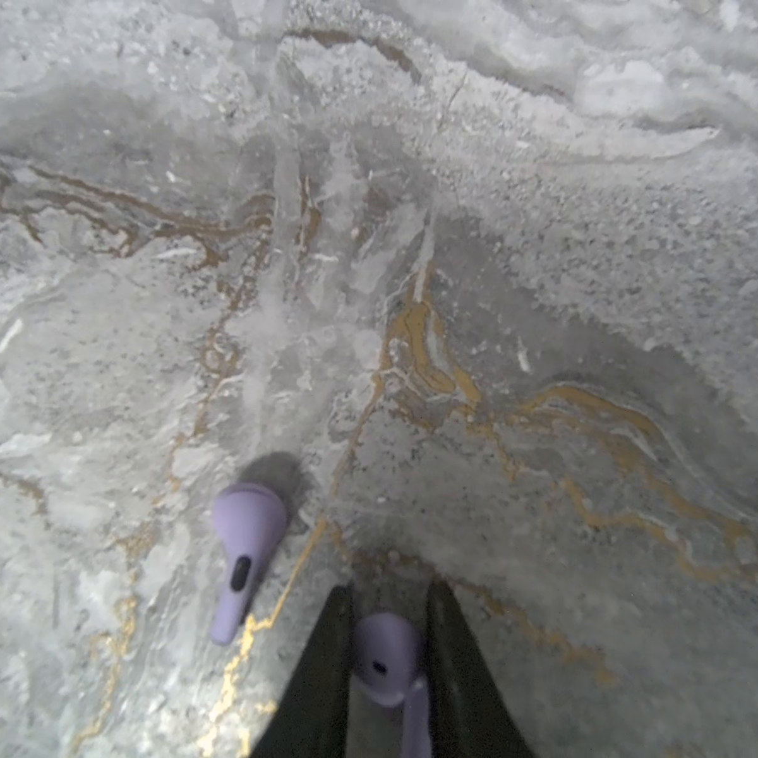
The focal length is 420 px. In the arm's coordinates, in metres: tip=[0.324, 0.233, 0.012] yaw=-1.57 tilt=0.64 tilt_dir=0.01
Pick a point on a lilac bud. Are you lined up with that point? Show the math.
Lilac bud: at (388, 655)
Spot straight below the gripper: (396, 612)
Gap right in the image ≈ -0.002 m
Gap up in the image ≈ -0.005 m
Image right, in the arm's axes = (cos(yaw), sin(yaw)) = (cos(-1.57), sin(-1.57)) = (0.001, -1.000)
Image up, in the arm's axes = (-sin(yaw), cos(yaw)) = (1.000, 0.001)
Move = gap right × image right + gap up × image up = -0.002 × (0.001, -1.000) + (-0.005) × (1.000, 0.001) = (-0.005, 0.002) m
New position = tip + move = (0.324, 0.233) + (-0.005, 0.002) = (0.319, 0.235) m
Distance to move = √((-0.005)² + 0.002²) = 0.005 m
Lined up (within 0.02 m)? 0.005 < 0.02, so yes
